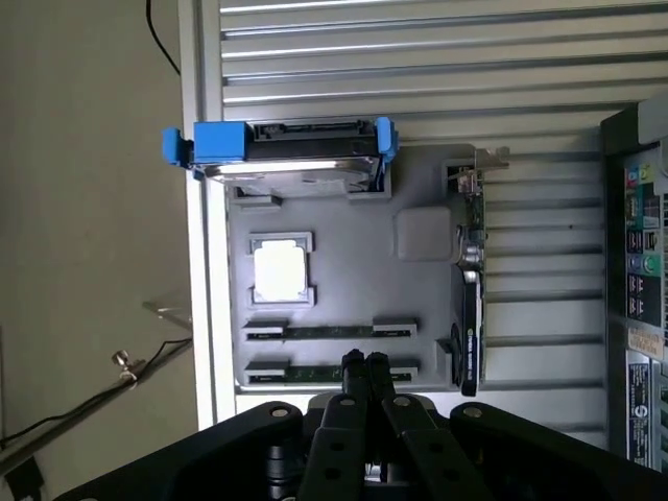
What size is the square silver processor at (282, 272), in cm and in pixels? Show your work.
Actual span ≈ 6.4 cm
Edge pixels: (282, 233), (282, 308)
Span in pixels = 308 - 233 = 75 px
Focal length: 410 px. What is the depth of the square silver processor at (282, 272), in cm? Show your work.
Distance = focal length · actual span / span in pixels = 410 · 6.4 / 75 = 35.0 cm
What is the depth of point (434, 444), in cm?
8.7
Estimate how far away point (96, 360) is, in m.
1.276
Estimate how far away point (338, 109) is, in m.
0.359
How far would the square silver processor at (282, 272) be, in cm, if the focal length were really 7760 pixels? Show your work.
Distance = focal length · actual span / span in pixels = 7760 · 6.4 / 75 = 662.2 cm
